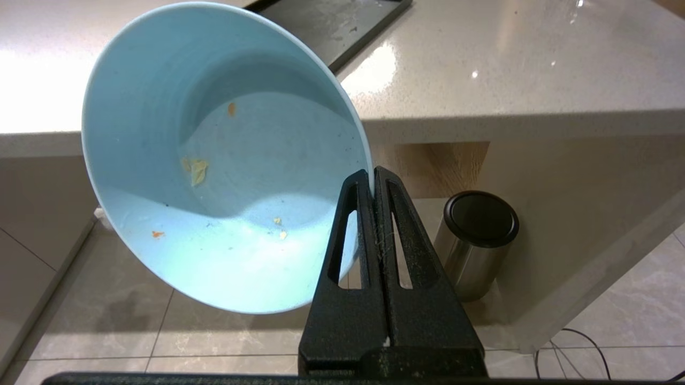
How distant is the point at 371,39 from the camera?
1.773ft

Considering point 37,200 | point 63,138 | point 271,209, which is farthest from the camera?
point 37,200

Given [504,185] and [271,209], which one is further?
[504,185]

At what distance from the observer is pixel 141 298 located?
116.8cm

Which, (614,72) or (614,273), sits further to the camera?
(614,273)

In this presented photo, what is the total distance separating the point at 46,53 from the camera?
1.771 ft

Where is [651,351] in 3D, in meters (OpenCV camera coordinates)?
(0.900, 0.468, 1.012)

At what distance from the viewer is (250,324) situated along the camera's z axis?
1.097 m

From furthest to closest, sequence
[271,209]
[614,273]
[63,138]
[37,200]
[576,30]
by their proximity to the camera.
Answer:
1. [37,200]
2. [614,273]
3. [576,30]
4. [63,138]
5. [271,209]

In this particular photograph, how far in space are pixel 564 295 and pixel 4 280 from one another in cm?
148.0

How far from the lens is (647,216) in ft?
1.905

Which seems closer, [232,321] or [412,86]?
[412,86]

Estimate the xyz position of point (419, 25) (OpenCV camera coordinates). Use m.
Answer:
(0.124, -0.279, 0.575)

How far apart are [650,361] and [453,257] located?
649 millimetres

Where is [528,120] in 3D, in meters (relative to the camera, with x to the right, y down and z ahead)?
(0.215, -0.085, 0.406)

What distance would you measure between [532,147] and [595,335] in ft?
2.062

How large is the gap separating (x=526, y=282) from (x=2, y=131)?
1126mm

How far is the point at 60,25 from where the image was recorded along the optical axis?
61.3cm

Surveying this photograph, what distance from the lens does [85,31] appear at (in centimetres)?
59.2

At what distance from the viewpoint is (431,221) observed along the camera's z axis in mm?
1357

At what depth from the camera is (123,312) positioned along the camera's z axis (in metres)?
1.136

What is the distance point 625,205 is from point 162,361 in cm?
123.0

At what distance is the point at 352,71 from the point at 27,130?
0.403 m
